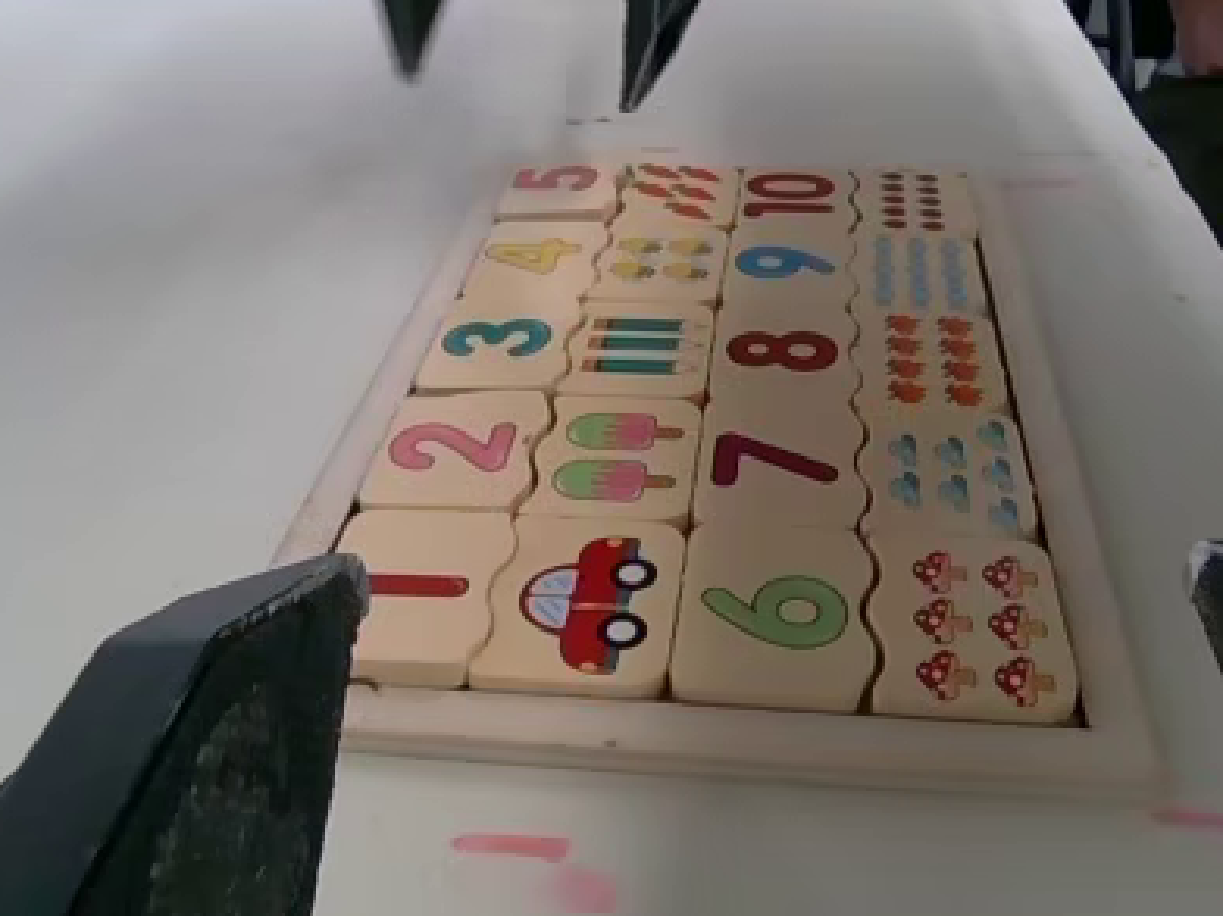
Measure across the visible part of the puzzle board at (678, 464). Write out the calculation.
Real span ≈ 13.0 cm
Edge pixels: (339, 446), (1082, 487)
Apparent span = √((1082 - 339)² + (487 - 446)²) = 744 px
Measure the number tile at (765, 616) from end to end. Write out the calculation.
Real span ≈ 2.7 cm
Edge pixels: (681, 610), (862, 625)
Apparent span = √((862 - 681)² + (625 - 610)²) = 182 px
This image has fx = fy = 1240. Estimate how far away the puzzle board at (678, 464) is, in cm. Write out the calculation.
Depth = focal length × real span / apparent span = 1240 × 13.0 / 744 = 21.7 cm
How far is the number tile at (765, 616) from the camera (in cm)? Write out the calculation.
Depth = focal length × real span / apparent span = 1240 × 2.7 / 182 = 18.4 cm
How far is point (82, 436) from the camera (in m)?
0.23
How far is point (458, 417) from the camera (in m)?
0.23
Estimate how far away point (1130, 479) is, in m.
0.21
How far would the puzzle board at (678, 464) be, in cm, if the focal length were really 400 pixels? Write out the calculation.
Depth = focal length × real span / apparent span = 400 × 13.0 / 744 = 7.0 cm
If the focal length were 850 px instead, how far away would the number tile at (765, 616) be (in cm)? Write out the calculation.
Depth = focal length × real span / apparent span = 850 × 2.7 / 182 = 12.6 cm
